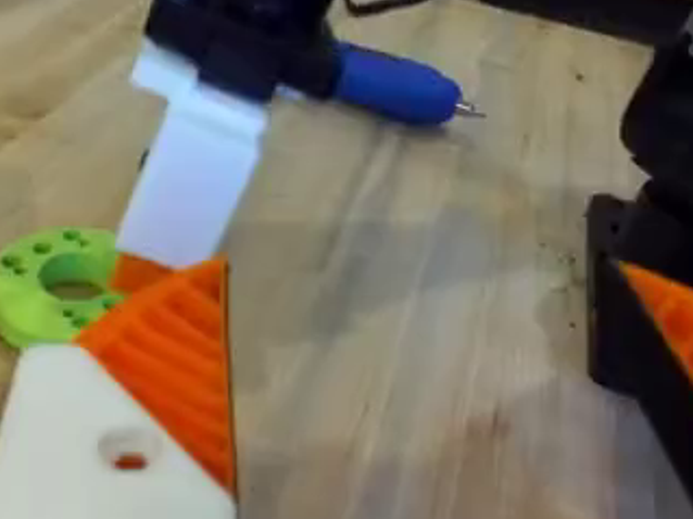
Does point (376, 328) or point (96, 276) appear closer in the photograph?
point (96, 276)

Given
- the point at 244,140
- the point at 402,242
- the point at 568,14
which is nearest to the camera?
the point at 244,140

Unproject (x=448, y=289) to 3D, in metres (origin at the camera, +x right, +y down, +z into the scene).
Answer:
(0.059, 0.018, 0.484)

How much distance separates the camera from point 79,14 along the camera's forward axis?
2.281 ft

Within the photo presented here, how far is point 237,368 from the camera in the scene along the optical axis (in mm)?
390

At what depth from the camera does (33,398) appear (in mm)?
153

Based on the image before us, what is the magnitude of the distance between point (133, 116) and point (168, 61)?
31.7cm

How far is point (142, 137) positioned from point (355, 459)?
0.962 feet

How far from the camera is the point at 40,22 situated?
66.1 centimetres

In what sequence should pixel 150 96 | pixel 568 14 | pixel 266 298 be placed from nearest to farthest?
pixel 266 298
pixel 150 96
pixel 568 14

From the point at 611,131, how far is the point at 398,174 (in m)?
0.24

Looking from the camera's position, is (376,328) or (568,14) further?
(568,14)

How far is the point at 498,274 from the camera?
0.51 meters

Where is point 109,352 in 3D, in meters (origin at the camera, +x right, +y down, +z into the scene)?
(-0.052, 0.021, 0.169)

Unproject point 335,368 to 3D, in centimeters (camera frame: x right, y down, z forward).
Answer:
(-0.6, 5.6, 40.8)

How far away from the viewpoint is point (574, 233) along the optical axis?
571 millimetres

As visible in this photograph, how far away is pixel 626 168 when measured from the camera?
67.1 centimetres

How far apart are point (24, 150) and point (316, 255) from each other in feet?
0.68

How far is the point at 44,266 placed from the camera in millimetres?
388

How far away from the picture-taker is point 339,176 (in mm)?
564

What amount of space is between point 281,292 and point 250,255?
1.37 inches

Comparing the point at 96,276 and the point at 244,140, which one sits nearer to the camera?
the point at 244,140

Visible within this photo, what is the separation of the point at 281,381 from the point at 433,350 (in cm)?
9.1
